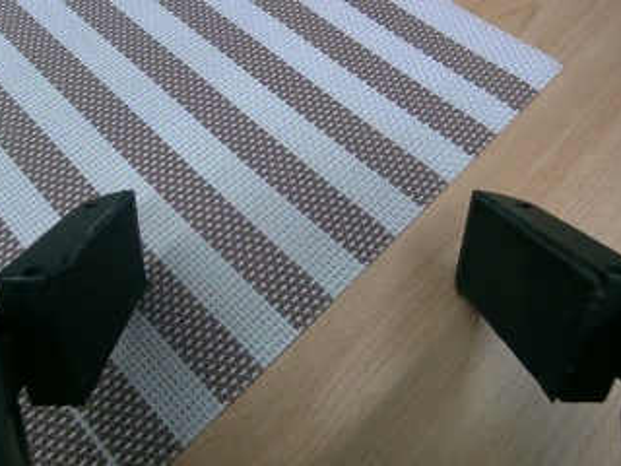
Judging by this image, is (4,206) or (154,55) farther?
(154,55)

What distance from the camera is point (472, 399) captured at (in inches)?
3.73

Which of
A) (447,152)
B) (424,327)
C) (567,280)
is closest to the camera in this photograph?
(567,280)

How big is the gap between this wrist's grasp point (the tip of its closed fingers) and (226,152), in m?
0.03

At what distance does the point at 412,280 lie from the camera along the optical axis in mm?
105

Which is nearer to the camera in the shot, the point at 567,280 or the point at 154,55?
the point at 567,280

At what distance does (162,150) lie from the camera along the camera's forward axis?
0.377ft

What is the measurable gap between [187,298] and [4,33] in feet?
0.37

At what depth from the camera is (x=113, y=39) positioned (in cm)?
13.1

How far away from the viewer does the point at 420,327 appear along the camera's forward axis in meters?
0.10

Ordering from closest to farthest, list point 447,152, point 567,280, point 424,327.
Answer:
point 567,280
point 424,327
point 447,152

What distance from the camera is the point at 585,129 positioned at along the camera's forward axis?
128mm

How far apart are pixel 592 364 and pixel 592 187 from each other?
69 millimetres

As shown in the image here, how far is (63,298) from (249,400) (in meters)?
0.05

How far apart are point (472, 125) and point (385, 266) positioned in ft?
0.17

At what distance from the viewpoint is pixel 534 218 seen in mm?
80

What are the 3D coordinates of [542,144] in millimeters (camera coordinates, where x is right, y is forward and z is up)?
(65, 125, 25)

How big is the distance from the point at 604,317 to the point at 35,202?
12.4 centimetres

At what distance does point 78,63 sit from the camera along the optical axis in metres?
0.13

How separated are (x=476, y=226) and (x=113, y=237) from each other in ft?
0.24

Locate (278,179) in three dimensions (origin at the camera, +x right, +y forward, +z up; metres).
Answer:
(-0.009, 0.113, 0.014)

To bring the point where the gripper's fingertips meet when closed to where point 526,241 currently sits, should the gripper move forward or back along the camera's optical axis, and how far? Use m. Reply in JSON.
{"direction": "back", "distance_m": 0.031}

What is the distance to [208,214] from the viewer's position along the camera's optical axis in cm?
10.8

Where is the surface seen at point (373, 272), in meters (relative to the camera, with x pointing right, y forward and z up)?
(0.015, 0.105, -0.010)

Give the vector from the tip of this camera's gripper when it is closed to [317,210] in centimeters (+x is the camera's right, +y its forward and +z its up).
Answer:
(0.6, 0.3, 0.1)

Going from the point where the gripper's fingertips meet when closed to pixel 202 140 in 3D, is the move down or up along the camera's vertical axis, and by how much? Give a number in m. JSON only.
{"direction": "up", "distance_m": 0.021}
